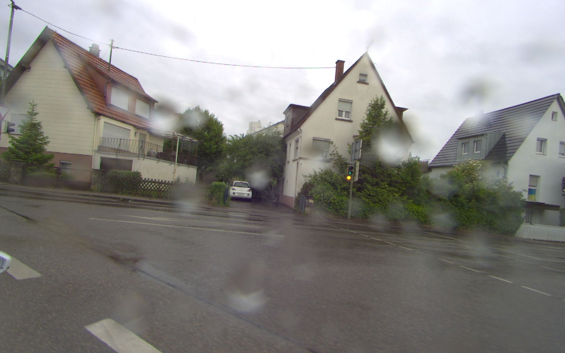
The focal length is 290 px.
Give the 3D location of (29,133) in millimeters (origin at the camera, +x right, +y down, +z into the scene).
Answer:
(-13153, -2541, 15034)

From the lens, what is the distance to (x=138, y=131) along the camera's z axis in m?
21.2

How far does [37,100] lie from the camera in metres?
18.4

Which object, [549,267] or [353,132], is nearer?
[549,267]

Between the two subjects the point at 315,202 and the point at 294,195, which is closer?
the point at 315,202

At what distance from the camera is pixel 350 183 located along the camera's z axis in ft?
57.6

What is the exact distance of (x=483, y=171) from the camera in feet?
68.6

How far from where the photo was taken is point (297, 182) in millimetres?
19702

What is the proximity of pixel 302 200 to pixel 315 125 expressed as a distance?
16.3 feet

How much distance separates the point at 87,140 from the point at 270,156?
12.6 meters

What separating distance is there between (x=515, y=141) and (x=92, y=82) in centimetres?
3161

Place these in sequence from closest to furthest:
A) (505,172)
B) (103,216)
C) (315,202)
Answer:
(103,216)
(315,202)
(505,172)

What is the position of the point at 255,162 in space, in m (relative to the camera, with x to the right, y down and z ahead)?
(-2.22, -1.64, 22.65)

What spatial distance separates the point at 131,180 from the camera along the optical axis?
1493cm

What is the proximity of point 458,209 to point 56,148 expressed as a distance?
83.2 feet

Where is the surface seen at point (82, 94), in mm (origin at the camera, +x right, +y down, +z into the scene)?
(-12054, -5166, 17376)

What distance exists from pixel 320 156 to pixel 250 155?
224 inches

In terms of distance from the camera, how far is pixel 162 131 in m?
20.5

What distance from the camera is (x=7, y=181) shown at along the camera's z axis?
1394 centimetres

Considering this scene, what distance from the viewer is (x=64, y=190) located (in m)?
13.8

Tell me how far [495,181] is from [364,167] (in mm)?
11335

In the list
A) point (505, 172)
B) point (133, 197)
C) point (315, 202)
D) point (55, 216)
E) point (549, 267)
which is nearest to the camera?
point (55, 216)

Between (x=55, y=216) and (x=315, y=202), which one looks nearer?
(x=55, y=216)
